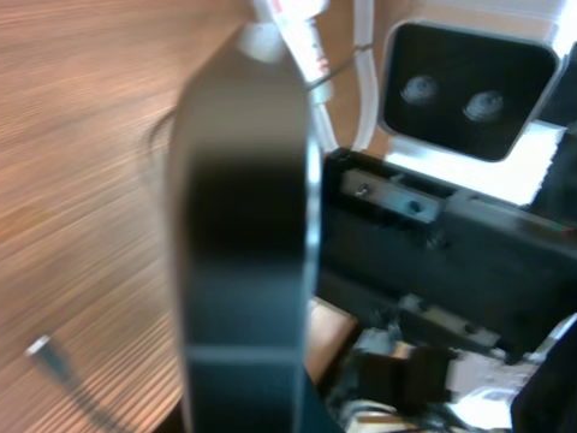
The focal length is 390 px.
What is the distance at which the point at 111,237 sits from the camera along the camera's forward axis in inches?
12.13

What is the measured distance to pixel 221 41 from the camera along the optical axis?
0.42m

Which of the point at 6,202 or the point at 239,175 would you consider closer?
the point at 239,175

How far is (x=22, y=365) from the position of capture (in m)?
0.25

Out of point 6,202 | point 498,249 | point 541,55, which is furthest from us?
point 6,202

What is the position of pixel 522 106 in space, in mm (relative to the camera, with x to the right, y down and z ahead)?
(66, -31, 116)

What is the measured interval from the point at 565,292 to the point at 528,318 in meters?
0.01

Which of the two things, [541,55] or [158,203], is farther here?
[158,203]

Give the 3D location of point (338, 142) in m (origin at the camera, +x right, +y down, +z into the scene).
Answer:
(0.070, -0.107, 0.573)

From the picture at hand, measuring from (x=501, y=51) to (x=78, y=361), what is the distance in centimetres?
31.7

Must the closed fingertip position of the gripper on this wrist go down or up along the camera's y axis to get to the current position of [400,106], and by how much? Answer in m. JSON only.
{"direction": "up", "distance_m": 0.071}

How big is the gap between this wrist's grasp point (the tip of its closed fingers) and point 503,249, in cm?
9.0

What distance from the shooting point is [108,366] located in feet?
0.98

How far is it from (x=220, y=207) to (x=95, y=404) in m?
0.04

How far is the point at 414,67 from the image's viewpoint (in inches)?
4.88

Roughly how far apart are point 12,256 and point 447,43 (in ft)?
0.93

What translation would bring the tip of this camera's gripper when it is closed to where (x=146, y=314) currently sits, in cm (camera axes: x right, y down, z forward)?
(-11.4, 5.1, 23.3)

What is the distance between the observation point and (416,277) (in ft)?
0.50

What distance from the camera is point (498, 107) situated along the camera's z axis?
11.9 centimetres

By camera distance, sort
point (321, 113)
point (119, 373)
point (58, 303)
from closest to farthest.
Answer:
point (119, 373) → point (58, 303) → point (321, 113)

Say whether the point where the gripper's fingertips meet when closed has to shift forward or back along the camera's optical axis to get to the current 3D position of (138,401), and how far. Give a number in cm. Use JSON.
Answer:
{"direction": "back", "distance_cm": 1.9}

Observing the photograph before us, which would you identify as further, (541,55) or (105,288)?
(105,288)

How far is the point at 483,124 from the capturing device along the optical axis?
12.5 cm

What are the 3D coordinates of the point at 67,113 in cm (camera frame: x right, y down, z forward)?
(-17.1, -8.0, 28.8)

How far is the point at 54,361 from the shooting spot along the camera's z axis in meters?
0.27

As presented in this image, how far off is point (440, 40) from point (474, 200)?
55mm

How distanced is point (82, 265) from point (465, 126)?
10.89 inches
